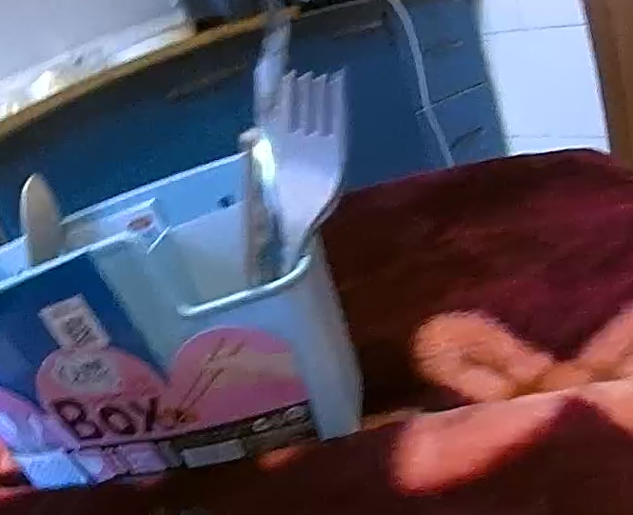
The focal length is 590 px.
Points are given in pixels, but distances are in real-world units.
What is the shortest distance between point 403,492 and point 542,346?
0.368 ft

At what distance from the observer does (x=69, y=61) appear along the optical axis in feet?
3.92

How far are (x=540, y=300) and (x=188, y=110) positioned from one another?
68.7cm

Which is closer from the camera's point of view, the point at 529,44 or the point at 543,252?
the point at 543,252

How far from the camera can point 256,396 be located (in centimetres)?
22.4

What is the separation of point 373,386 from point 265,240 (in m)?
0.10

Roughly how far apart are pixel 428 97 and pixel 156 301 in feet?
3.85

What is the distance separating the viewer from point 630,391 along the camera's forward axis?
192 mm

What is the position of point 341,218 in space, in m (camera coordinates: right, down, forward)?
(0.020, -0.032, 0.472)

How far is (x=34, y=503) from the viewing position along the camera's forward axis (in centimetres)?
25.3

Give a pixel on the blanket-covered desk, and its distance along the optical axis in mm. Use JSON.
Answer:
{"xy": [578, 357], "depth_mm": 247}

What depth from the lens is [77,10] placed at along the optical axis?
1.20 meters

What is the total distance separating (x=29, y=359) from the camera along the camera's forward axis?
0.22 metres

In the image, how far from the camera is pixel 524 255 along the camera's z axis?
12.59 inches

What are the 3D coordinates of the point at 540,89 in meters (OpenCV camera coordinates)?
(0.558, -0.467, 1.404)

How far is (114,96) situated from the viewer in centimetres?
75.9

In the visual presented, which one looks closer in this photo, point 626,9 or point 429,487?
point 429,487

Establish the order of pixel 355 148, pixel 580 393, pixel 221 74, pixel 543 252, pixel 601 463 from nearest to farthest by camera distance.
pixel 601 463 → pixel 580 393 → pixel 543 252 → pixel 221 74 → pixel 355 148
